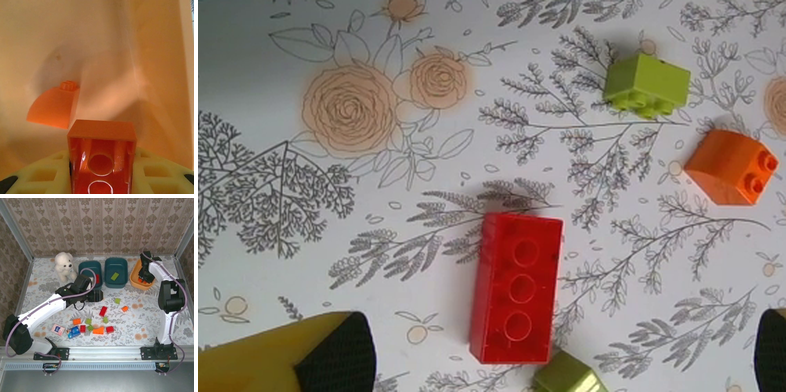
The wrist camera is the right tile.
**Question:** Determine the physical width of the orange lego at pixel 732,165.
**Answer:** I'd estimate 4.4cm.

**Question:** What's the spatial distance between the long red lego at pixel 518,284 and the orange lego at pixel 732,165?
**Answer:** It's about 13.3cm.

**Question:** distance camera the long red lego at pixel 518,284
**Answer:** About 23.6cm.

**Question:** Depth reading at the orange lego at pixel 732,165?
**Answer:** I'd estimate 29.0cm.

